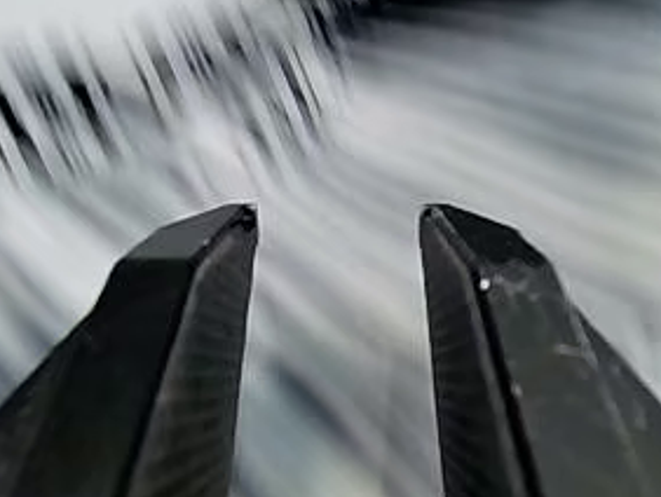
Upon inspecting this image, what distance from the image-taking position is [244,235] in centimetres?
9.0

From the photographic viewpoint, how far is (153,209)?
0.168 m

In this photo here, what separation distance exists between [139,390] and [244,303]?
2.8cm

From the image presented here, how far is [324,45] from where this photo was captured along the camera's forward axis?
0.188 metres

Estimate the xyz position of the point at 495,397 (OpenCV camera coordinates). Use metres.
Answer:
(0.014, 0.013, 0.062)

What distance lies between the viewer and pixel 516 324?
67 millimetres

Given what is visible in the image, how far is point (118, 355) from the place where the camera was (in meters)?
0.066

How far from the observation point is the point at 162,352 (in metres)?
0.066

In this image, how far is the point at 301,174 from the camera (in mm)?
167

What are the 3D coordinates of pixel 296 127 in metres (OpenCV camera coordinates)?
(-0.008, -0.030, 0.175)

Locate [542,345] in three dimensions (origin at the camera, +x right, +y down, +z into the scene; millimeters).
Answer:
(19, 9, 65)

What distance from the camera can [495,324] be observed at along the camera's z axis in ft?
0.219

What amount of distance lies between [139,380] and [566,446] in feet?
0.119

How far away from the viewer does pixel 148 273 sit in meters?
0.075
